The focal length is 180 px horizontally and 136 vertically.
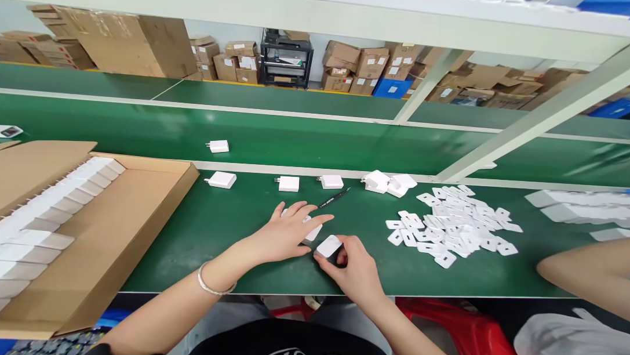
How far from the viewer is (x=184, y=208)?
0.412m

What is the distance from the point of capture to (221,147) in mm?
552

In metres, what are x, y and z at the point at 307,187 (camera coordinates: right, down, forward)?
(-0.021, 0.034, 0.512)

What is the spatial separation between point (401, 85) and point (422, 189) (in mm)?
3064

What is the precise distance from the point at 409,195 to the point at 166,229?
0.622m

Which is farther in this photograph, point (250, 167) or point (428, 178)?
point (428, 178)

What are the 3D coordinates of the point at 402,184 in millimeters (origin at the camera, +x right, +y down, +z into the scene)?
(237, 26, 531)

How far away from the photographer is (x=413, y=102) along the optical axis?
2.608ft

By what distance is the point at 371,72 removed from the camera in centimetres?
254.0

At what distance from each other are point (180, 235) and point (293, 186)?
0.946 feet

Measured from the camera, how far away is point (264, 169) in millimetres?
486

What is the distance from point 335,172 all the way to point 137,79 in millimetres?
1264

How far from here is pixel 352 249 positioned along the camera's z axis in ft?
1.133

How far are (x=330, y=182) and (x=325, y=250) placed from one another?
228 mm

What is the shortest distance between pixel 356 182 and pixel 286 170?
209 millimetres

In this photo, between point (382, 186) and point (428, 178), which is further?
point (428, 178)

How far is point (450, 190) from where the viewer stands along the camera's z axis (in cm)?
60.8

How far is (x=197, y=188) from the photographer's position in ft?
1.495

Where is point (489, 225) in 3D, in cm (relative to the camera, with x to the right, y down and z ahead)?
(45.1, 16.5, 53.5)

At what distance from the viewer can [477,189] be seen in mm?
644
